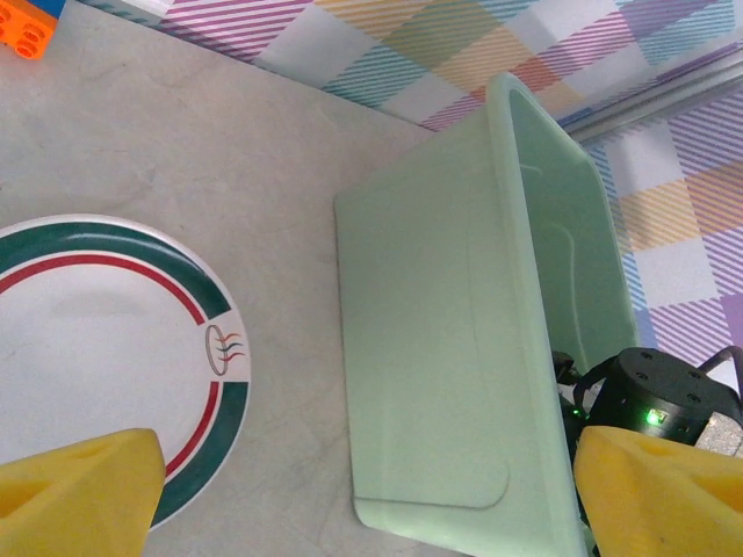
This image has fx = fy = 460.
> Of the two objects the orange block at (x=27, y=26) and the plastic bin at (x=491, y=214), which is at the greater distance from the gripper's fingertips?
the orange block
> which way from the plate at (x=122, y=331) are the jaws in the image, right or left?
right
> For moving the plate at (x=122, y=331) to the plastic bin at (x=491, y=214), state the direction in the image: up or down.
up
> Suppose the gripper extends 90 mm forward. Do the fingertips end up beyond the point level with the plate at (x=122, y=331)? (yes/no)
no
